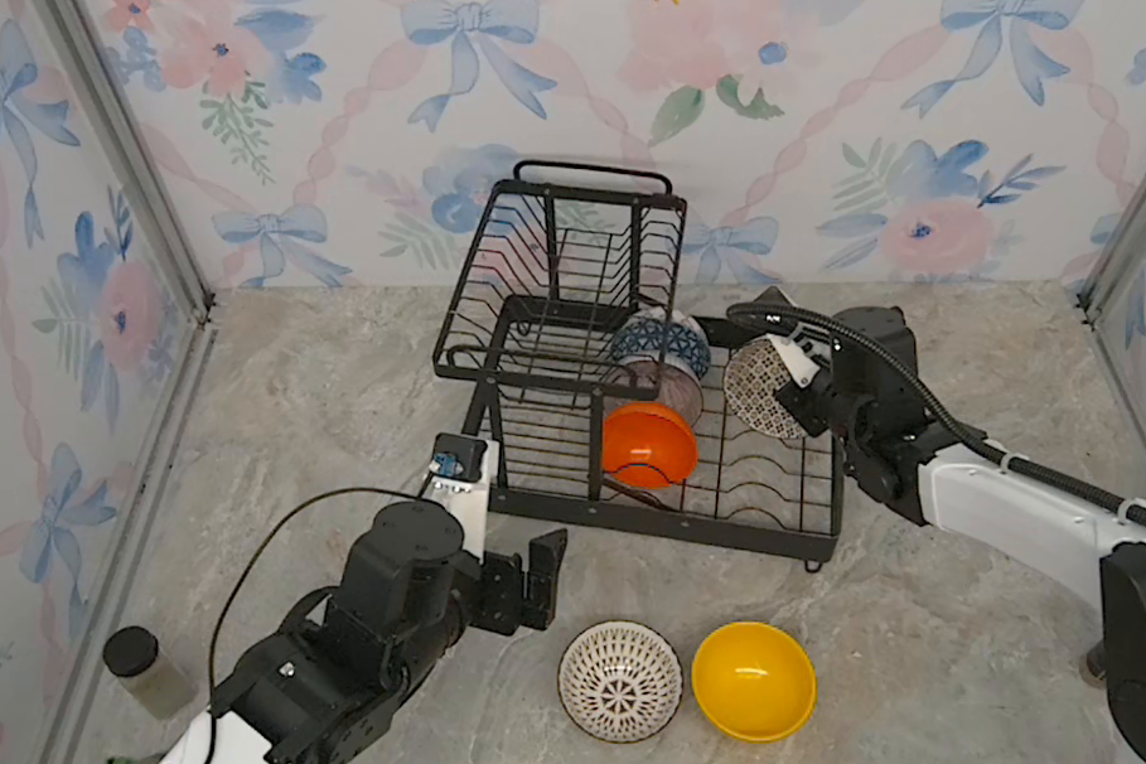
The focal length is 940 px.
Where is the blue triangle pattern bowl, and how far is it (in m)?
(666, 333), 1.112 m
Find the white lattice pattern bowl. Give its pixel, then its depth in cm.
(619, 675), 89.6 cm
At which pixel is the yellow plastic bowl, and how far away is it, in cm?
(754, 682), 86.9 cm
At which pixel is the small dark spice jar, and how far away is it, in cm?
(130, 651), 82.3 cm
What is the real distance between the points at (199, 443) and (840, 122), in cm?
82.3
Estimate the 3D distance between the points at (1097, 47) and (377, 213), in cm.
83.4
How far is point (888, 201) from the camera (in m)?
1.16
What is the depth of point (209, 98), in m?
1.04
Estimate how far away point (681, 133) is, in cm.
108.5
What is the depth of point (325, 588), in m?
0.58
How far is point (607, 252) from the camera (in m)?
1.01
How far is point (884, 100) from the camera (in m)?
1.05
